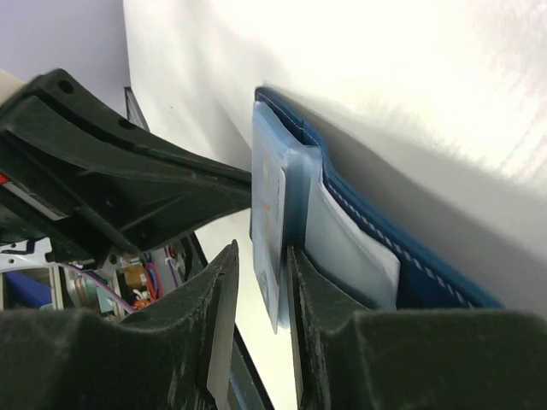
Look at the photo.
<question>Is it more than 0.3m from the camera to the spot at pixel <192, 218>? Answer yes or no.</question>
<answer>No.</answer>
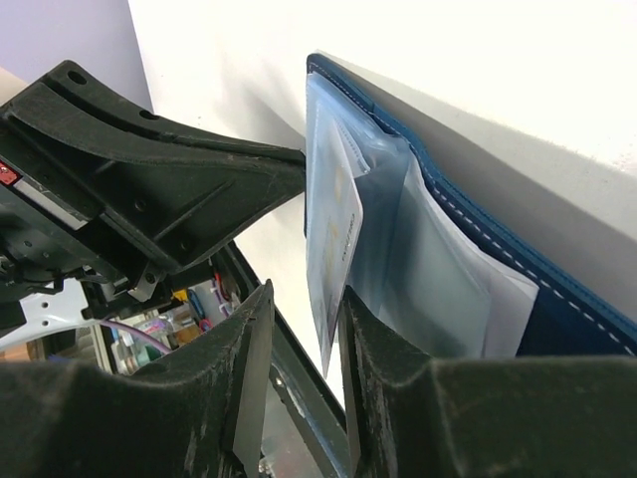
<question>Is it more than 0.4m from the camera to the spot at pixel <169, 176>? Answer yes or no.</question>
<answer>No.</answer>
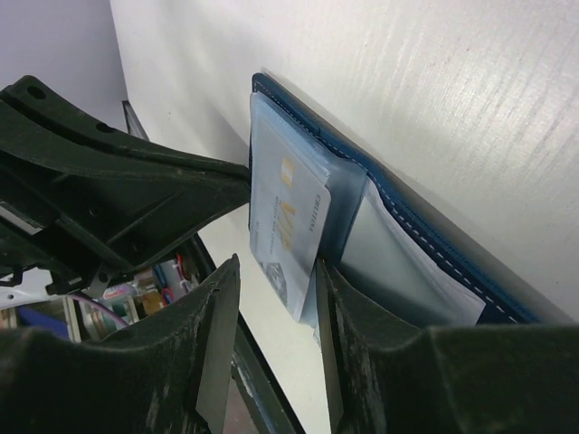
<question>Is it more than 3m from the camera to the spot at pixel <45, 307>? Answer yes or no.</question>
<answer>No.</answer>
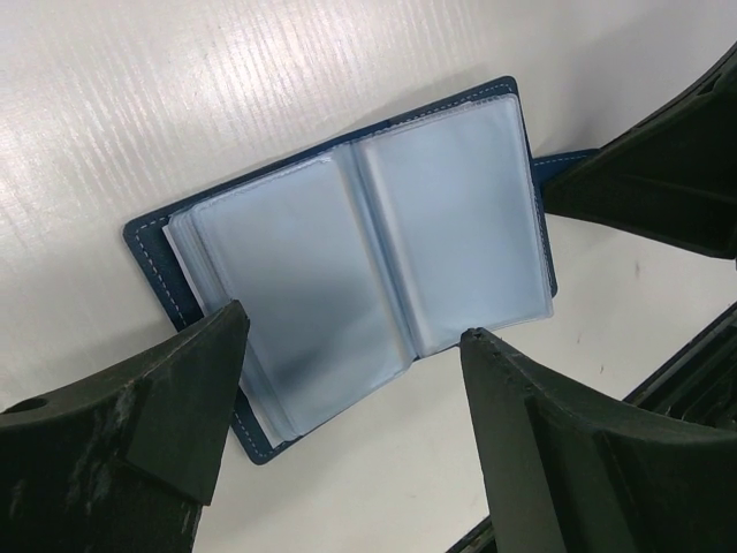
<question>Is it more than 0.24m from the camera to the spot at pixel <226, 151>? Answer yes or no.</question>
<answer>No.</answer>
